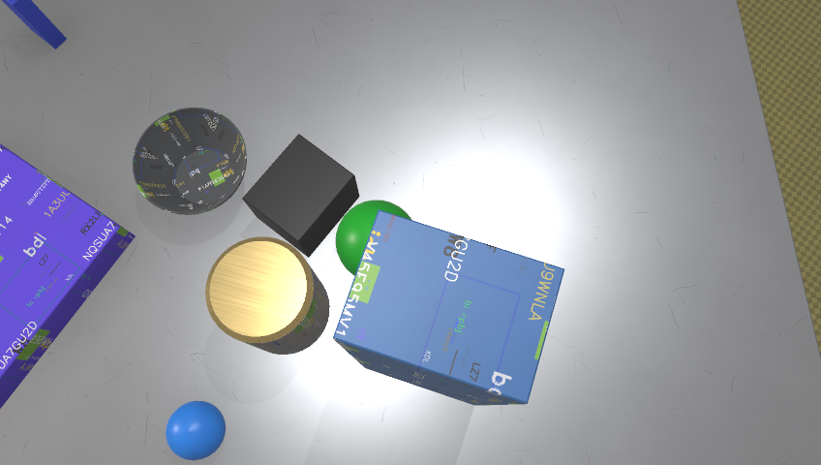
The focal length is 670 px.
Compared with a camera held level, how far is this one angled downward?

75°

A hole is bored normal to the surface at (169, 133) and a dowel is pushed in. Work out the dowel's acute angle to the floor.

26°

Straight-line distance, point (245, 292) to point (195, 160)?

0.18 m

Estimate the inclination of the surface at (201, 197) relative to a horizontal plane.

0°

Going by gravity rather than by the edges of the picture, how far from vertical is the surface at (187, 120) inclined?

23°

